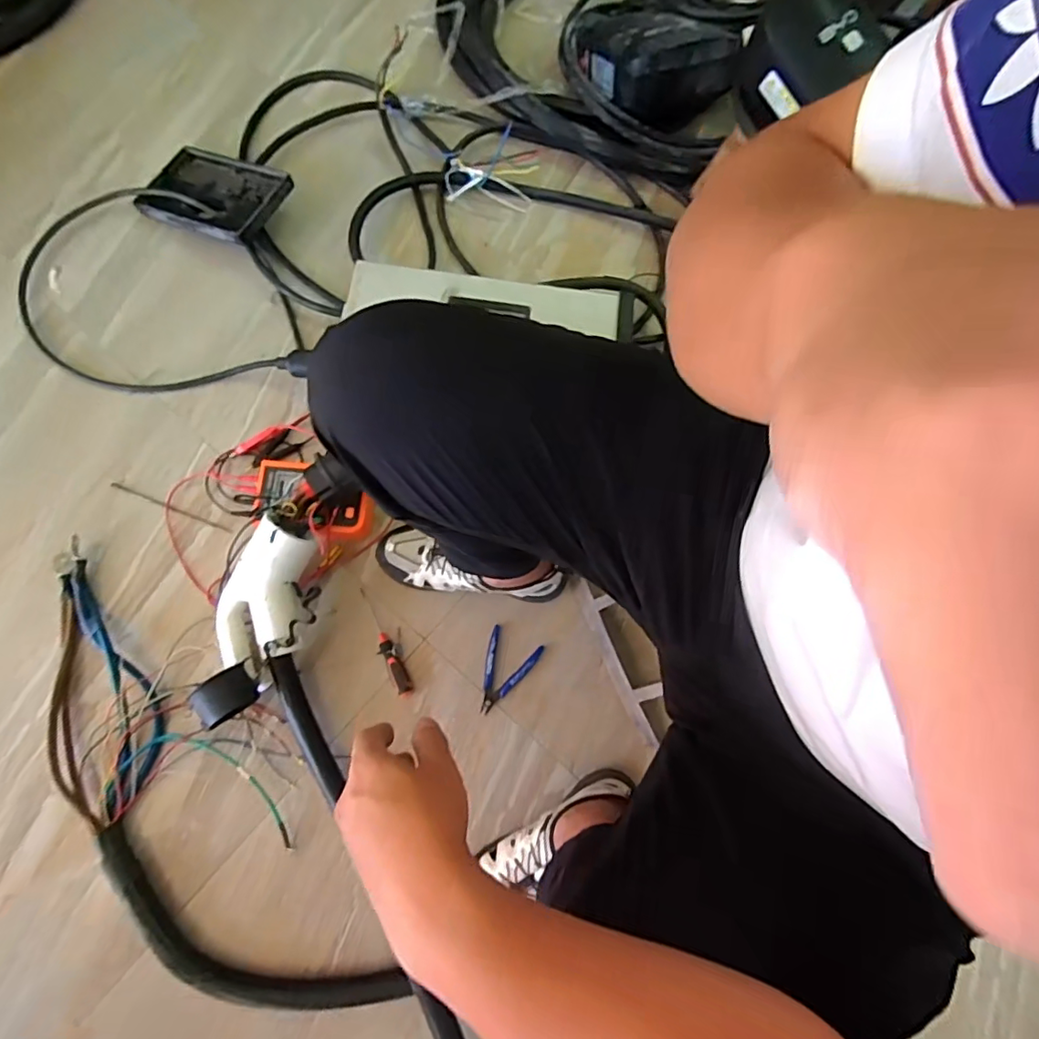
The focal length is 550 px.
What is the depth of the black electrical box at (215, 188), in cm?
97.7
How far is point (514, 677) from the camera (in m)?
0.794
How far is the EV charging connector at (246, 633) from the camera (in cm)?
71.8
